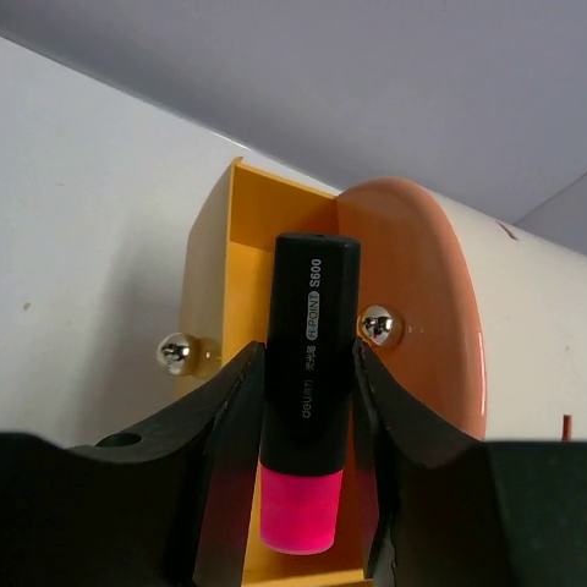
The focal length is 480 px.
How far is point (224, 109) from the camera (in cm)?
55.3
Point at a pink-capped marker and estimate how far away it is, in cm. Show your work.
Location: (313, 306)
Edge pixels: (296, 554), (318, 234)
Span in the image = sqrt((318 - 296)^2 + (554 - 234)^2) = 321 px
Physical span: about 9.3 cm
Depth = focal length * physical span / span in the image = 480 * 9.3 / 321 = 13.9 cm
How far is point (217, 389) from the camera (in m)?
0.103
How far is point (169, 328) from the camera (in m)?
0.394
